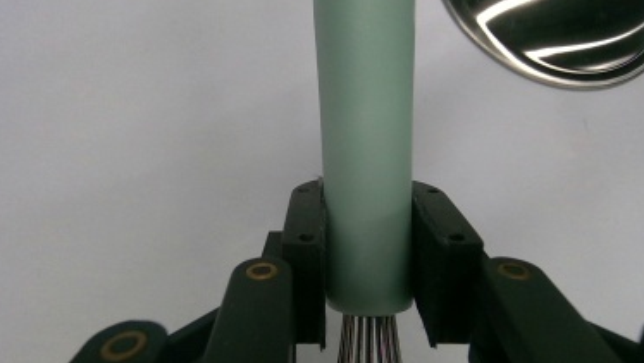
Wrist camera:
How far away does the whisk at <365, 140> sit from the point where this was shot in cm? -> 8.2
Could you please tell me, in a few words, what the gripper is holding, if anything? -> A whisk's green handle
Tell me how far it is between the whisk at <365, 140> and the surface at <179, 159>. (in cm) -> 11.0
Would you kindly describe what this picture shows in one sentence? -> A black gripper holds a pale green cylindrical handle with thin metal wires coming out of its lower end, above a plain whitish surface with a shiny, rounded object partly visible at the top right.
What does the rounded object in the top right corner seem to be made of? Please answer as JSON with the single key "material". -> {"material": "metal"}
